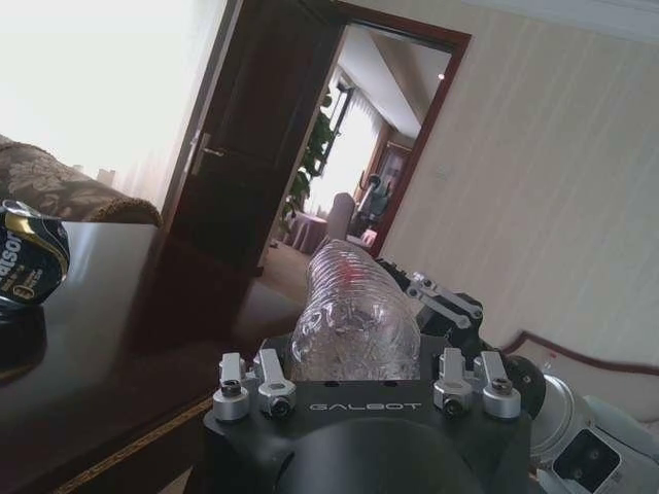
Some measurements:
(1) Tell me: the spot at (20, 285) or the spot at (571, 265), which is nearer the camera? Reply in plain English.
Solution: The closer one is the spot at (20, 285).
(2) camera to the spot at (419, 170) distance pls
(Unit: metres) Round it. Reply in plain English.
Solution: Somewhere near 2.4 m.
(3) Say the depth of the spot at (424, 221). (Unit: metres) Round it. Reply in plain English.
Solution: About 2.4 m from the camera.
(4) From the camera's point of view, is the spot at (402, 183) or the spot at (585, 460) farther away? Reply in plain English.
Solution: The spot at (402, 183) sits farther back.
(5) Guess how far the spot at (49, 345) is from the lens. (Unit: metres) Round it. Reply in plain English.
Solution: The camera is 0.4 m from the spot at (49, 345).
